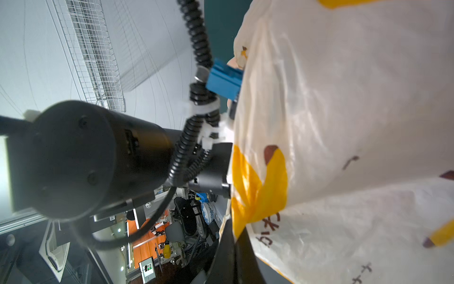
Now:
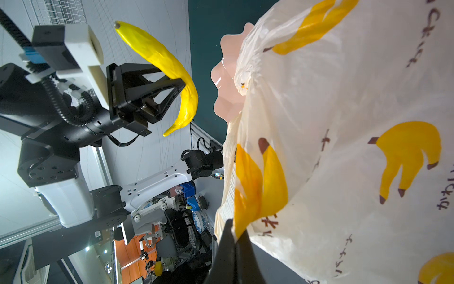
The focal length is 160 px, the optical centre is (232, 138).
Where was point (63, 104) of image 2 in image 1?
moved
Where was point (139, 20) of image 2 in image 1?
[154, 9]
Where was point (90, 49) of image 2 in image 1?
moved
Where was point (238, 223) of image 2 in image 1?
moved
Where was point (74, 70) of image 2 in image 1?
moved
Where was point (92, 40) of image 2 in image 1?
moved
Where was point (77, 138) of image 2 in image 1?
moved
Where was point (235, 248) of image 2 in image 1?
on the gripper
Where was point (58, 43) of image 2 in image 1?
moved
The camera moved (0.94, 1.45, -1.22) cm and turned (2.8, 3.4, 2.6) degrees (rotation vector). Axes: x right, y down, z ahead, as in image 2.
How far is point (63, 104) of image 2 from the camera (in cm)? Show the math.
In image 1: it moved, so can't triangulate
Depth by eye ≈ 21.7 cm
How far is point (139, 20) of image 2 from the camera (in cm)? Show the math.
In image 1: (154, 9)
Lens distortion: small, but non-square pixels can throw off triangulation
Depth by eye ≈ 55.5 cm
